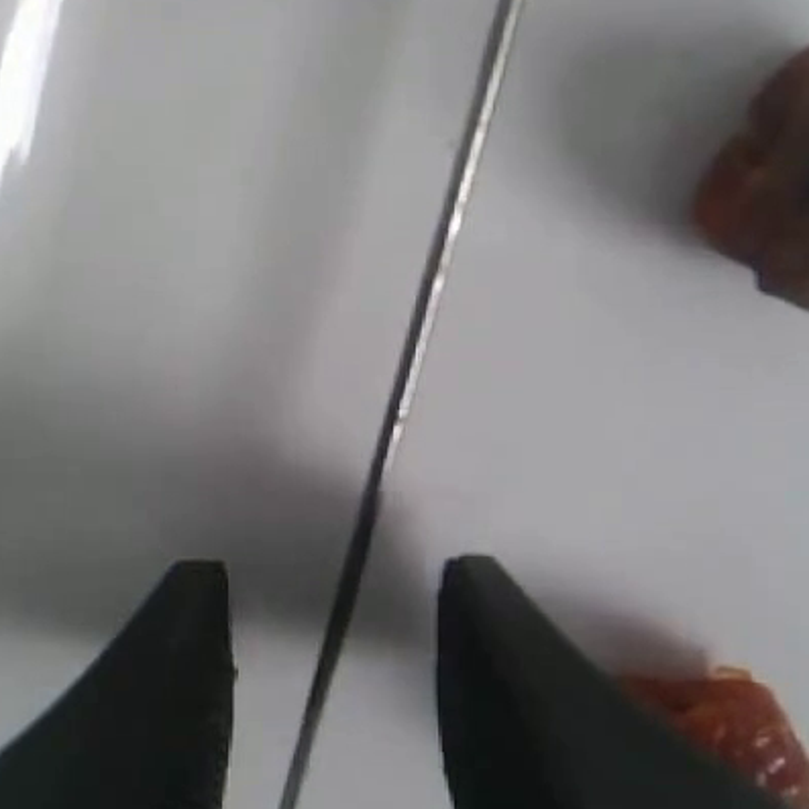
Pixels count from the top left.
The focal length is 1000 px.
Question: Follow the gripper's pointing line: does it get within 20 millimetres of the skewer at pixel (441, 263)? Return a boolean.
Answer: False

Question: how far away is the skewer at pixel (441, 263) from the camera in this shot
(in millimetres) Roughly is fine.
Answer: 120 millimetres.

